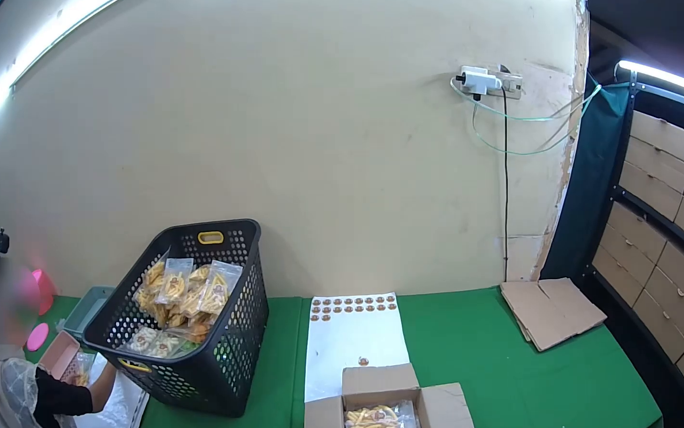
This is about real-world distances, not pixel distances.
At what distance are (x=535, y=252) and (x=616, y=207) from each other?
16.49 inches

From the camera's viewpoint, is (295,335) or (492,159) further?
(295,335)

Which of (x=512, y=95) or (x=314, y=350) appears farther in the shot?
(x=314, y=350)

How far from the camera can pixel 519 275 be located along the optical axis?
1062mm

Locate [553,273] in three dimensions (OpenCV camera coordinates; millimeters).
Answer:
(930, 246, 1039)

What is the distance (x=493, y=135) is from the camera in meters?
0.783

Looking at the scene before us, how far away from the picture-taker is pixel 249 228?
3.045 ft

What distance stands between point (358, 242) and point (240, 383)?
0.580m

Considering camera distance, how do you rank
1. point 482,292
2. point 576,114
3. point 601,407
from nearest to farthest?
point 601,407 < point 576,114 < point 482,292

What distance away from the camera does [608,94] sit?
2.106 feet

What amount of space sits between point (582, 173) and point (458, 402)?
91.7 centimetres

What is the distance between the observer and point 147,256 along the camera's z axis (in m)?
0.813

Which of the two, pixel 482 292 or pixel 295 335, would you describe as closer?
pixel 295 335

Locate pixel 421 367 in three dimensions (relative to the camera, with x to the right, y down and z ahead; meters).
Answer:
(0.240, 0.475, 0.803)

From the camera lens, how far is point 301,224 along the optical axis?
2.991ft

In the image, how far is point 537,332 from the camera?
2.641 ft

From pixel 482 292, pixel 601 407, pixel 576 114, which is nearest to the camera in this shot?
pixel 601 407

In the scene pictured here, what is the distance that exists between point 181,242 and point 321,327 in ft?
1.966

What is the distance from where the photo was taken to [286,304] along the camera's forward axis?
1064 mm

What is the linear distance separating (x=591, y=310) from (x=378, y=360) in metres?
0.909

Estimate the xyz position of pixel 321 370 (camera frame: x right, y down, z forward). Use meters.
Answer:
(-0.072, 0.461, 0.785)

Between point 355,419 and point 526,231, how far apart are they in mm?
883

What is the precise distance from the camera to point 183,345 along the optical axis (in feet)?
2.275
